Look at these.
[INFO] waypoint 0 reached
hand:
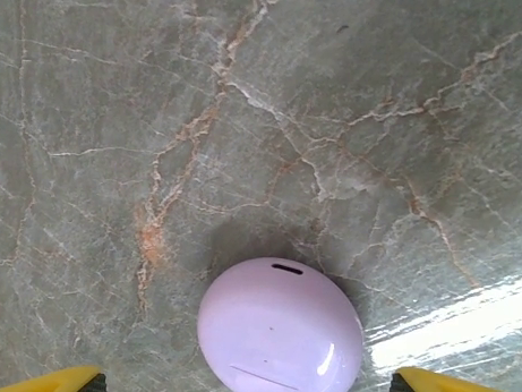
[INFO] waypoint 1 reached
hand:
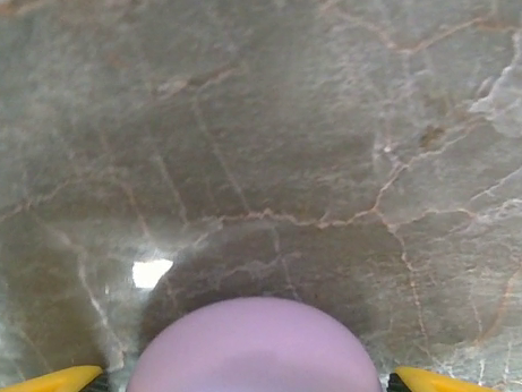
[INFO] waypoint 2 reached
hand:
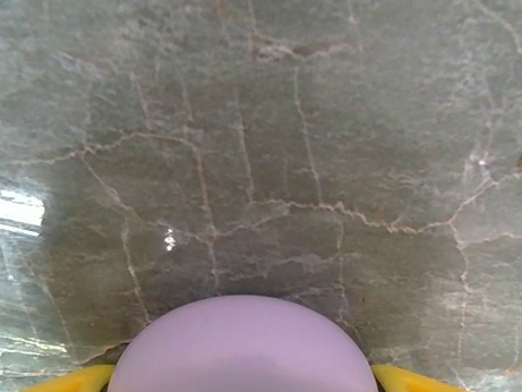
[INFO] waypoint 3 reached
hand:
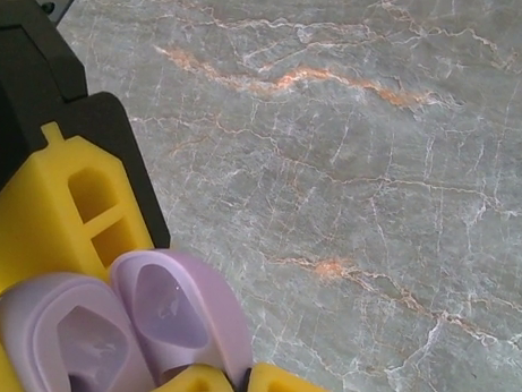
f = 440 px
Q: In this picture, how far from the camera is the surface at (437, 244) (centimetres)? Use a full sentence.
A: Measured from the camera, the surface at (437, 244) is 23.0 centimeters away.
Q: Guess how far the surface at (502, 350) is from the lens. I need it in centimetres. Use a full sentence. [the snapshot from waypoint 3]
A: The z-distance from the camera to the surface at (502, 350) is 21.5 centimeters.
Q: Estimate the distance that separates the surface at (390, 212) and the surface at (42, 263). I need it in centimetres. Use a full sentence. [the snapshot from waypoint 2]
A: The estimated distance from the surface at (42, 263) to the surface at (390, 212) is 6.0 centimeters.
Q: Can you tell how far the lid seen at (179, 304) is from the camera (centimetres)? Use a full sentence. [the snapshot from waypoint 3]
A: The lid seen at (179, 304) has a depth from the camera of 8.3 centimeters.
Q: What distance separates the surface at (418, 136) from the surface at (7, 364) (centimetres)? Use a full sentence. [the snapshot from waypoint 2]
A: A string stretched from the surface at (418, 136) to the surface at (7, 364) would measure 8.8 centimeters.
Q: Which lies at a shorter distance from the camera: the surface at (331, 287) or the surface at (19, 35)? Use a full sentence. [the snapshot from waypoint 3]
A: For the surface at (331, 287) versus the surface at (19, 35), closer to the camera is the surface at (19, 35).
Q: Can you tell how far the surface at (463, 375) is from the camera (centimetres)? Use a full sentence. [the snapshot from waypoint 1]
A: The distance from the camera to the surface at (463, 375) is 10.0 centimeters.
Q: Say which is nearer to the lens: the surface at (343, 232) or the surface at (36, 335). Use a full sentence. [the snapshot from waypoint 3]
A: Of the surface at (343, 232) and the surface at (36, 335), the shallower in depth is the surface at (36, 335).
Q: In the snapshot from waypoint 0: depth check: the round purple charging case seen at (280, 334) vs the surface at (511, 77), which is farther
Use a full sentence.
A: Of the round purple charging case seen at (280, 334) and the surface at (511, 77), the more remote from the camera is the round purple charging case seen at (280, 334).
